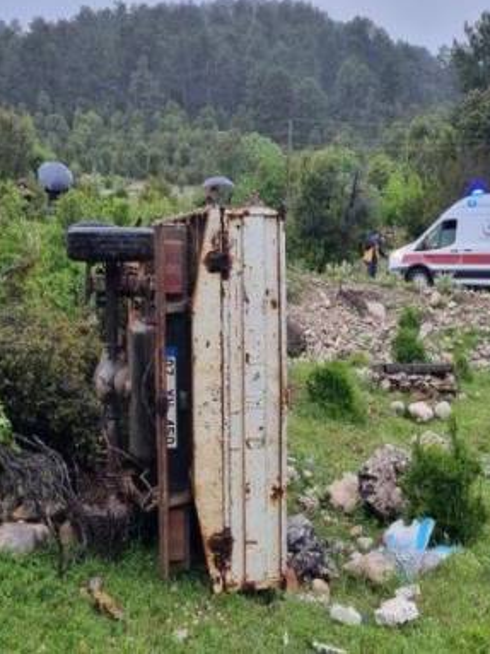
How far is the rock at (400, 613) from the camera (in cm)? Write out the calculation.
Opposite edges: (374, 616), (418, 606)
Real size ≈ 21.6 cm
Apparent size = √((418 - 374)² + (616 - 606)²) = 45 px
Focal length ≈ 1010 px
Depth = focal length · real size / apparent size = 1010 · 21.6 / 45 = 484.8 cm
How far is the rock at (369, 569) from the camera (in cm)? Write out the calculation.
Opposite edges: (350, 555), (395, 575)
Real size ≈ 26.3 cm
Apparent size = √((395 - 350)² + (575 - 555)²) = 49 px
Depth = focal length · real size / apparent size = 1010 · 26.3 / 49 = 542.1 cm
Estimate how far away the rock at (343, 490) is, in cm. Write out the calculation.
Opposite edges: (346, 472), (346, 512)
Real size ≈ 26.3 cm
Apparent size = 512 - 472 = 40 px
Depth = focal length · real size / apparent size = 1010 · 26.3 / 40 = 664.1 cm
